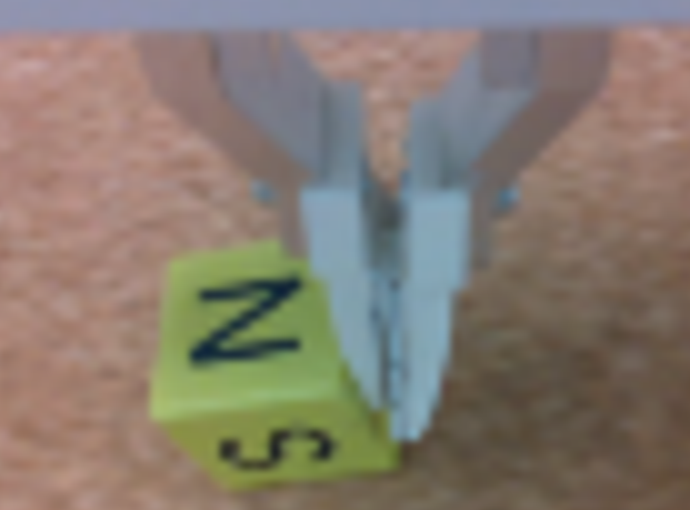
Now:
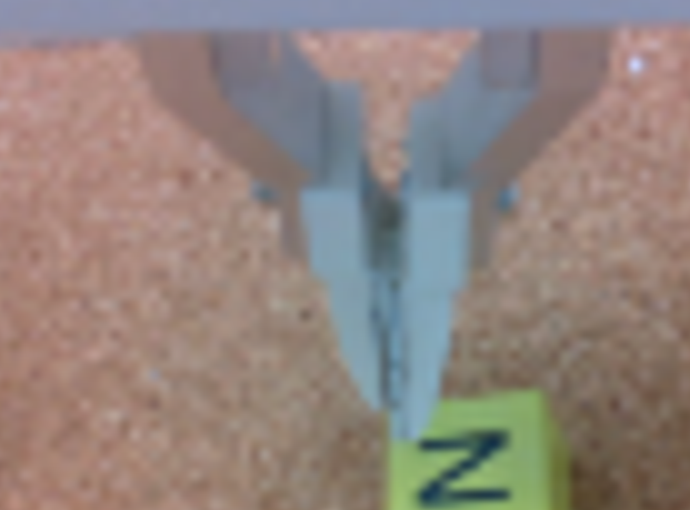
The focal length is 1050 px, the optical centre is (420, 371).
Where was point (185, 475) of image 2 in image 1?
out of view
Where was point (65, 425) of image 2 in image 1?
out of view
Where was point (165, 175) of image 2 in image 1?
out of view
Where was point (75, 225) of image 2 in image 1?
out of view
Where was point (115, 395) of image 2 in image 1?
out of view
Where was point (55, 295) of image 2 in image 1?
out of view
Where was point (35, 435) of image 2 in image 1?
out of view
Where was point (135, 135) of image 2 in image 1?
out of view
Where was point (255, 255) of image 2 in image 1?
out of view
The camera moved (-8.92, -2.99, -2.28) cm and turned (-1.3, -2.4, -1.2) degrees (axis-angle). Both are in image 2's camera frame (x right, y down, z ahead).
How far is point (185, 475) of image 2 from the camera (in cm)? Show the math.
Match in image 1: out of view, so can't triangulate
Estimated depth ≈ 27.2 cm
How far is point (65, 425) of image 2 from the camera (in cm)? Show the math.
Match in image 1: out of view, so can't triangulate
Estimated depth ≈ 28.9 cm
